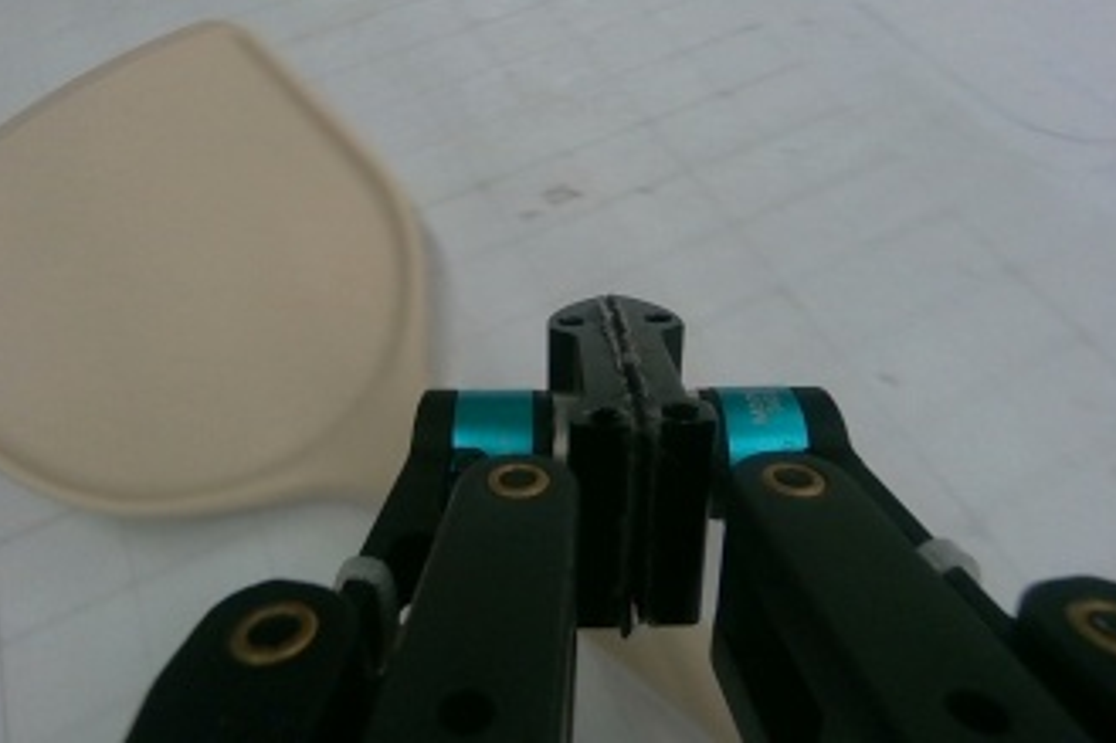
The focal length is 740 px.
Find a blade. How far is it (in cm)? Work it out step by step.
Location: (154, 269)
Edges: (1, 469), (368, 157)
Size in pixels = sqrt((368 - 1)^2 + (469 - 157)^2) = 482 px
Actual size ≈ 10.4 cm
Distance = focal length * actual size / size in pixels = 740 * 10.4 / 482 = 16.0 cm
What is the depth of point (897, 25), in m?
0.208
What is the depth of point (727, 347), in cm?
15.4
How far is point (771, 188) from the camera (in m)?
0.177
